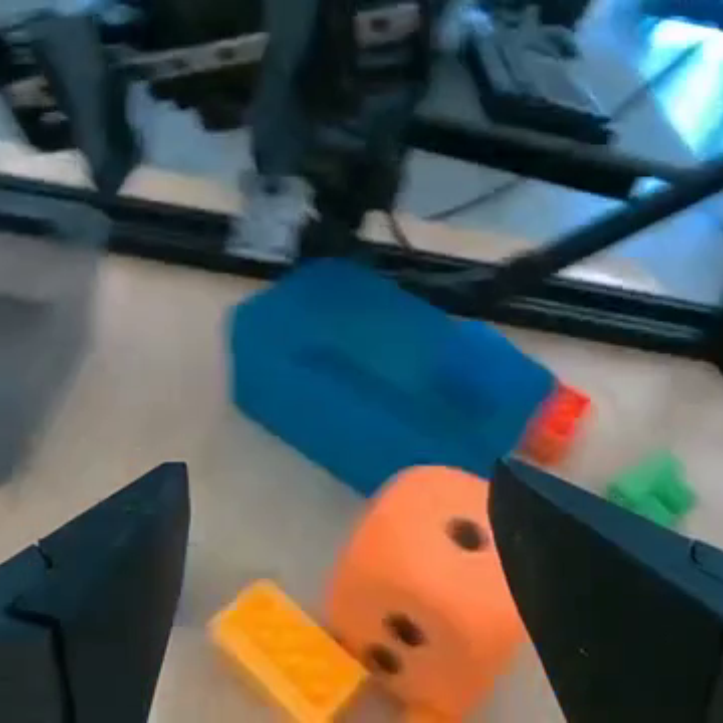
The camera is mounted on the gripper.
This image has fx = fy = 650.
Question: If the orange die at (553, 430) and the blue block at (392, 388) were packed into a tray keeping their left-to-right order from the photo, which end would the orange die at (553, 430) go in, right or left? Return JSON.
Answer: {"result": "right"}

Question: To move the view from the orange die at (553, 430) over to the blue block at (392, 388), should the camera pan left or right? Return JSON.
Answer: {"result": "left"}

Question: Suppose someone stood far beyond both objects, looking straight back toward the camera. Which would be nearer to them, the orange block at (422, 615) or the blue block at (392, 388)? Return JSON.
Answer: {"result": "the blue block"}

